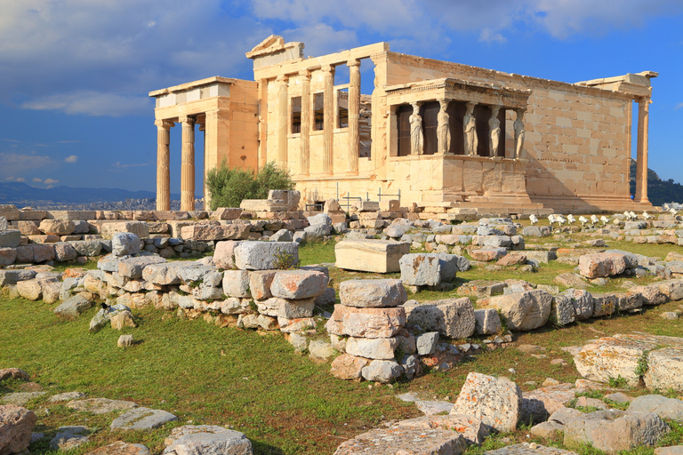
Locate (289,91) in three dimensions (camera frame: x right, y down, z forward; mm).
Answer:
(-2578, -6721, 29656)

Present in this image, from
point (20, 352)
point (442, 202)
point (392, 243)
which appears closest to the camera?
point (20, 352)

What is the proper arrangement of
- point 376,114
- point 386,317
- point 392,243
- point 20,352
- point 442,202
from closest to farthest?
point 386,317
point 20,352
point 392,243
point 442,202
point 376,114

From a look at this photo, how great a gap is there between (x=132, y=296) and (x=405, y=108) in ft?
56.0

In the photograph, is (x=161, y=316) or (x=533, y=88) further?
(x=533, y=88)

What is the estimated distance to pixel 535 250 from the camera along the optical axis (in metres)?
13.9

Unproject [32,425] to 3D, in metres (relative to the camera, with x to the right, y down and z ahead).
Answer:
(-2.21, 1.41, 4.27)

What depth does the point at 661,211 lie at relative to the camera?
29.8 m

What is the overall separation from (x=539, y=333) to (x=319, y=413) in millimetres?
3763

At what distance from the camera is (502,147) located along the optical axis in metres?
24.7

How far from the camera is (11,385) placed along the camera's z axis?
604 cm

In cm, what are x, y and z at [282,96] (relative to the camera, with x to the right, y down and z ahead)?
(-291, -646, 2947)

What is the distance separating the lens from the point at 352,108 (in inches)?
1039

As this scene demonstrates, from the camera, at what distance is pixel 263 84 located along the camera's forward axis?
100 feet

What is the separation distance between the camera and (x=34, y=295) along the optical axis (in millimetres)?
10234

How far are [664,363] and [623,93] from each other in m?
30.5

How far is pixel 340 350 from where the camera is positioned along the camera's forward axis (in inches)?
257

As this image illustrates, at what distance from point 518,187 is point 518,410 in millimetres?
20515

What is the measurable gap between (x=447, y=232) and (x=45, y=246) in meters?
10.2

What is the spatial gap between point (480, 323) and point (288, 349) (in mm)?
2330

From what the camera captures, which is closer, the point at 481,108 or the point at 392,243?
the point at 392,243

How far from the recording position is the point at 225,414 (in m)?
5.23

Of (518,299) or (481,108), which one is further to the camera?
(481,108)
